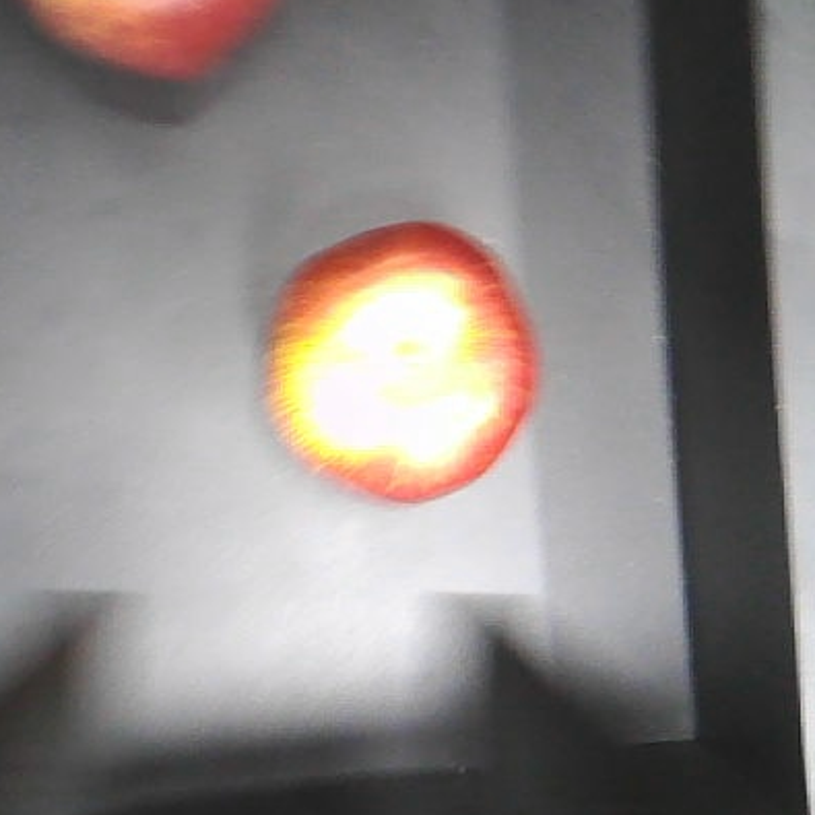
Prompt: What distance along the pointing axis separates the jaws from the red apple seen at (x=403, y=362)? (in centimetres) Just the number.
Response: 14.7

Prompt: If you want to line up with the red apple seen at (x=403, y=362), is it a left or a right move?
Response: right

